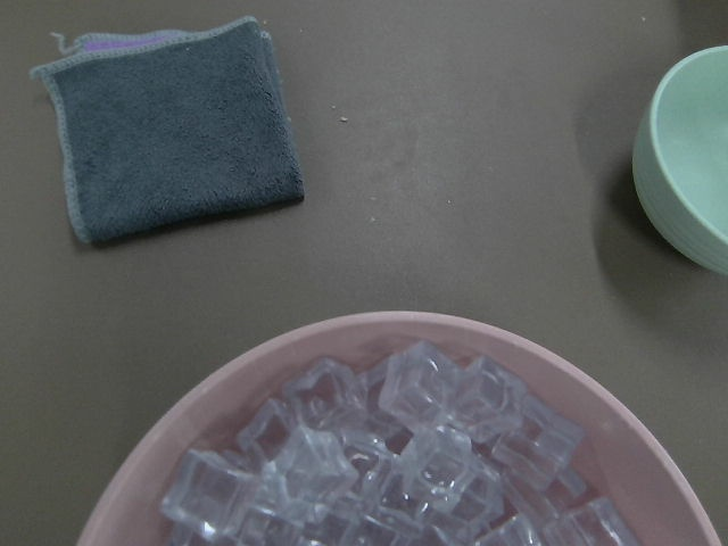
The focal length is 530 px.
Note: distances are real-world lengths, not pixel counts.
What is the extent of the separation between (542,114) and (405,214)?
11.5 centimetres

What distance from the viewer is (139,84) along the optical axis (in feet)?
1.004

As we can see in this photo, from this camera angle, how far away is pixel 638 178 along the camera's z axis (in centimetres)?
28.3

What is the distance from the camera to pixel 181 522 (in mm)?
178

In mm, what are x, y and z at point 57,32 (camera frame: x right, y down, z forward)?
(-192, -149, 326)

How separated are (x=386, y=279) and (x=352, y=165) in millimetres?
73

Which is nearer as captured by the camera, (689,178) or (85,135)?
(85,135)

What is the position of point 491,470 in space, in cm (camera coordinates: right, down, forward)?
(4.8, 7.5, 19.9)

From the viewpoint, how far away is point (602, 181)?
0.318 m

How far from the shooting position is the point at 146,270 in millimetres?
279

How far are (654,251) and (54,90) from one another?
1.182 ft

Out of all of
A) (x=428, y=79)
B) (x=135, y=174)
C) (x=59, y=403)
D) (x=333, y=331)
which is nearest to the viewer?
(x=333, y=331)

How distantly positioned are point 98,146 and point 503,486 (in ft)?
0.874

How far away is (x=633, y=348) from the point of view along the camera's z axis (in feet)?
0.934

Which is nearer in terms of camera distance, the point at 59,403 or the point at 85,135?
the point at 59,403

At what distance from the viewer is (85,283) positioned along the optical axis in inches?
10.82

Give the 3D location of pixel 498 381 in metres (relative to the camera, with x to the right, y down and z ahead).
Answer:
(0.049, 0.040, 0.192)

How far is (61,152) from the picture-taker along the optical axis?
0.299 m

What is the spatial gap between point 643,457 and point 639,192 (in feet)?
0.540

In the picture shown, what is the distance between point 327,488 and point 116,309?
0.155 metres

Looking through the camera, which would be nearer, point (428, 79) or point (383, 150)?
point (383, 150)

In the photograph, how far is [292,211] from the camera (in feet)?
0.975

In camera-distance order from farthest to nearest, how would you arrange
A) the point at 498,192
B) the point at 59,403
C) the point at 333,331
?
the point at 498,192, the point at 59,403, the point at 333,331
